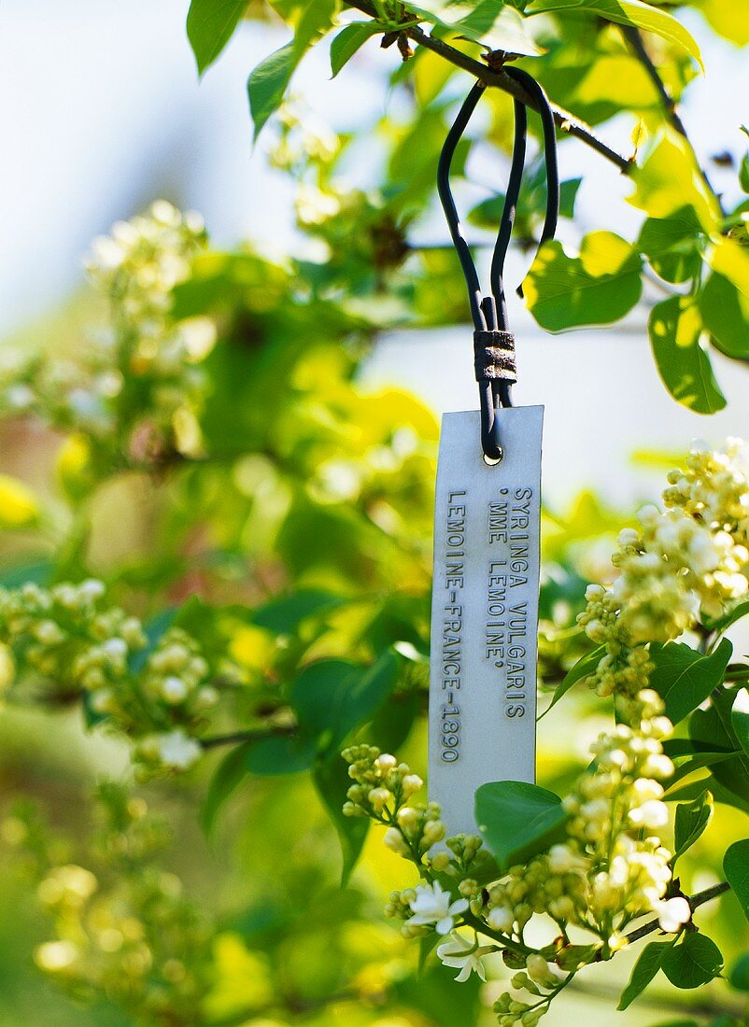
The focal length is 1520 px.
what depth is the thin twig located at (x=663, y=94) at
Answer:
49.1 cm
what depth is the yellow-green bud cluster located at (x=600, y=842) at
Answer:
33.7 cm
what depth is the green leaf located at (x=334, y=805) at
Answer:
46.0 cm
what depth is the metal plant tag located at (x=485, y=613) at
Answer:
38.4 cm
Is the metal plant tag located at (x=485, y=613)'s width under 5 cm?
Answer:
yes
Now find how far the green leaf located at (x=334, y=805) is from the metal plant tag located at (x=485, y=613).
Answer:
10.7 cm
